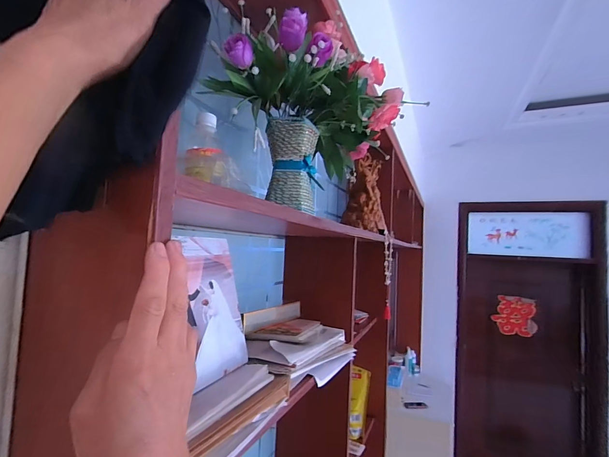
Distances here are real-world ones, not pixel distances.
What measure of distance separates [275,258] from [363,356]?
60.6 cm

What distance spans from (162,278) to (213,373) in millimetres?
360

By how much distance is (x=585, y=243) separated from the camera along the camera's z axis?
6.395 feet

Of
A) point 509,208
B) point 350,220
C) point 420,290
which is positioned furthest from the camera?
point 420,290

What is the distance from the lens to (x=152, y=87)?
226mm

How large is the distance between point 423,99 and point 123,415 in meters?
2.292

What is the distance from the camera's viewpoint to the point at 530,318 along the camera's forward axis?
236.7 cm

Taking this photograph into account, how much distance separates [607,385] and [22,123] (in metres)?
2.976

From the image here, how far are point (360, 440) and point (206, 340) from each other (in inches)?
33.89

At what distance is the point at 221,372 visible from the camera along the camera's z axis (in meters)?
0.544

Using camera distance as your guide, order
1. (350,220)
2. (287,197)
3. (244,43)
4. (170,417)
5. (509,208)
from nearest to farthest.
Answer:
(170,417) → (244,43) → (287,197) → (350,220) → (509,208)

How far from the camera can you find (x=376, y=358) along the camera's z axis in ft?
4.174

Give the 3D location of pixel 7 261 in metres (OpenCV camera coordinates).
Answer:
(-0.278, 0.031, 0.296)

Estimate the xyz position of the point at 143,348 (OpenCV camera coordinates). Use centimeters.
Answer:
(-10.9, 8.1, 21.4)

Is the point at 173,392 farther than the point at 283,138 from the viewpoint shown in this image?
No

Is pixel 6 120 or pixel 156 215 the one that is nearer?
pixel 6 120

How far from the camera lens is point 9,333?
0.979 feet

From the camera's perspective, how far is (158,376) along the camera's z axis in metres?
0.218

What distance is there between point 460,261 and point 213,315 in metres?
2.497

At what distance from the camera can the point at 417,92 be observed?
81.02 inches

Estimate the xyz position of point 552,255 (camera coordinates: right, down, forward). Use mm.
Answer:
(1599, 176, 2035)

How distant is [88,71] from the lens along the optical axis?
0.207 meters

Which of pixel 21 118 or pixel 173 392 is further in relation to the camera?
pixel 173 392
